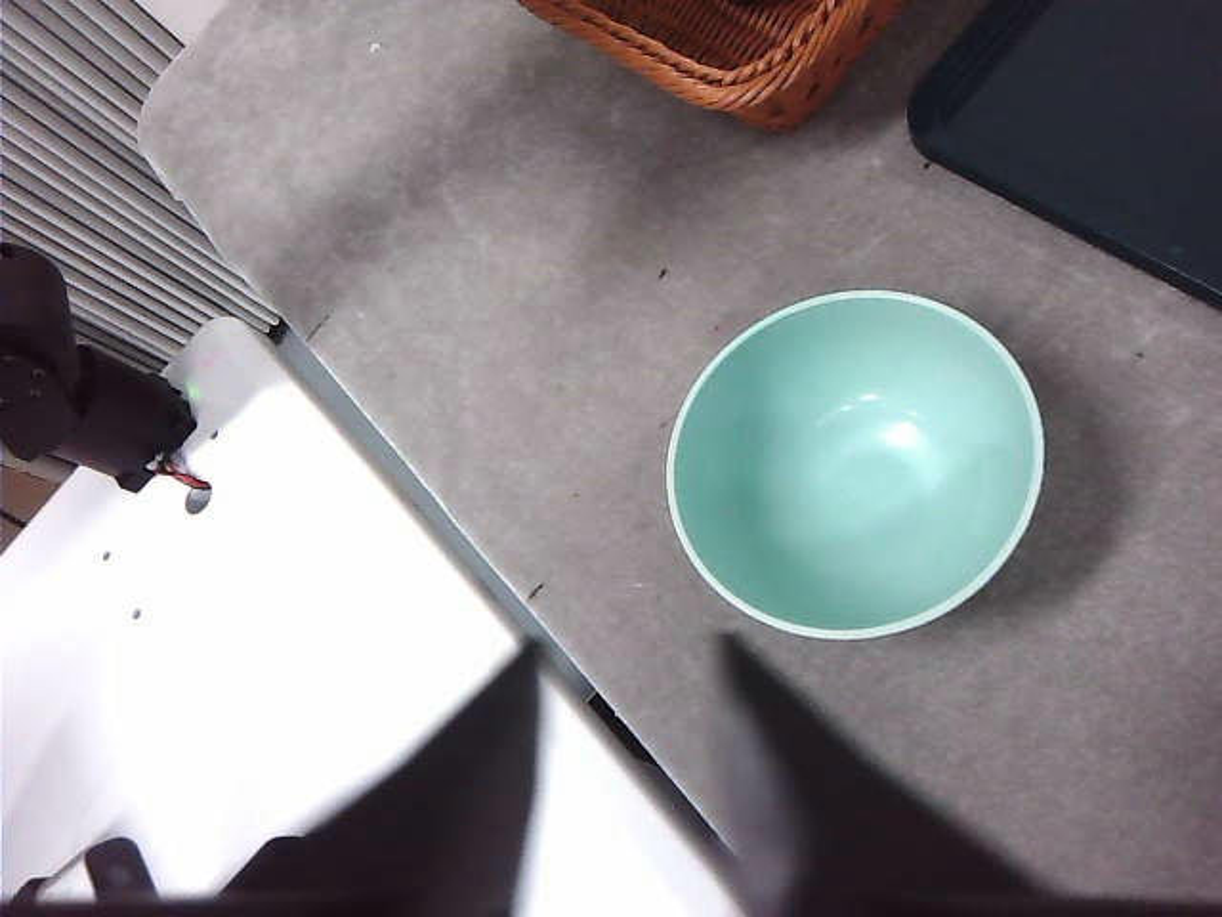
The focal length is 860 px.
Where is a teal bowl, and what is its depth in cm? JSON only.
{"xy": [854, 459], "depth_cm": 33.3}
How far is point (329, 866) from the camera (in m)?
0.072
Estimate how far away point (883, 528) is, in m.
0.319
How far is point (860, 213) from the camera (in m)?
0.370
